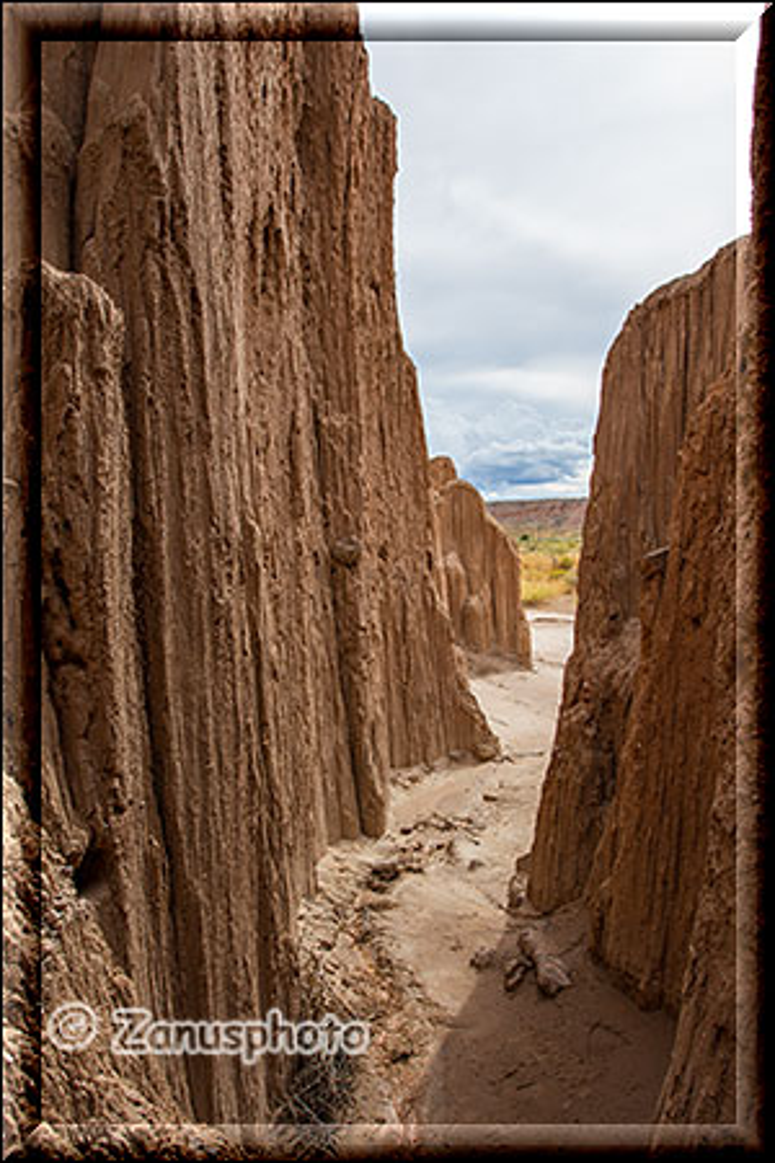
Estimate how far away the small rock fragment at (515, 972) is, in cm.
495.9
